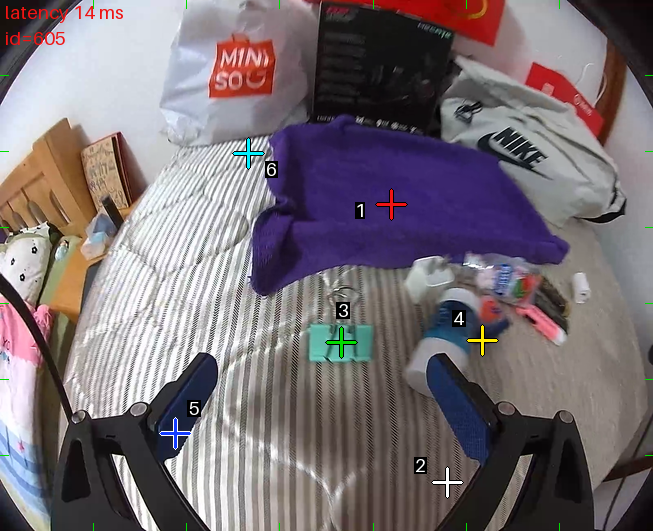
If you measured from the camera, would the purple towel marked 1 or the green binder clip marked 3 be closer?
green binder clip

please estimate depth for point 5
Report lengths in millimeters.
63

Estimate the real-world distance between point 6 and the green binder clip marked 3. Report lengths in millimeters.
294

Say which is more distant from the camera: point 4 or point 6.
point 6

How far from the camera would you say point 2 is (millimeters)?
114

